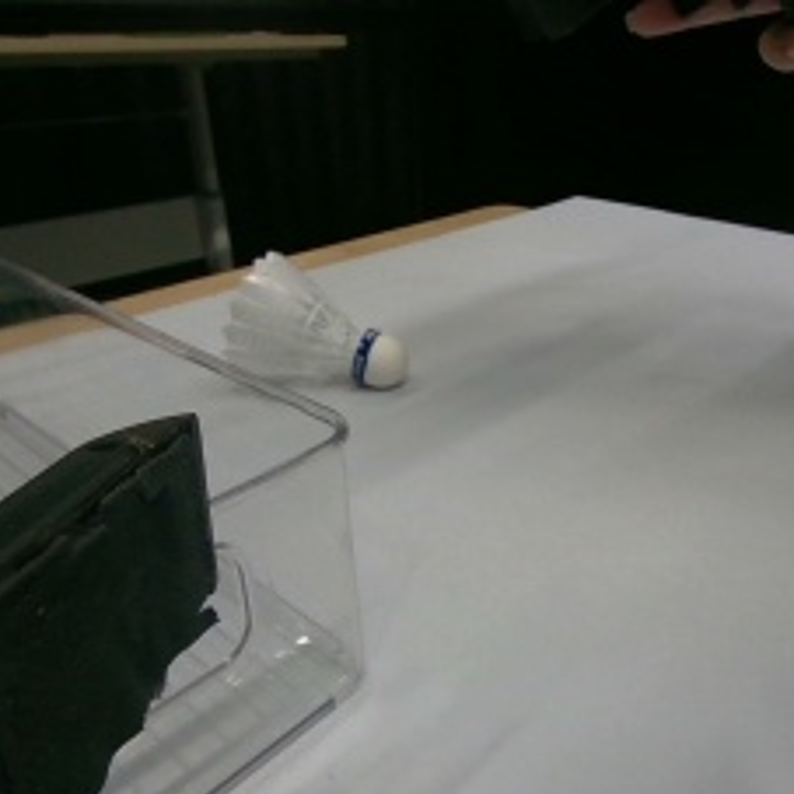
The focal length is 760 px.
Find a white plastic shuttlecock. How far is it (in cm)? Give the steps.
Location: (295, 341)
Edges: (236, 294), (364, 386)
Apparent size = √((364 - 236)² + (386 - 294)²) = 158 px
Real size ≈ 7.0 cm
Distance from the camera = focal length × real size / apparent size = 760 × 7.0 / 158 = 33.7 cm
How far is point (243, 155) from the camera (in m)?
2.137
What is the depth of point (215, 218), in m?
1.994
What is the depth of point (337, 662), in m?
0.191
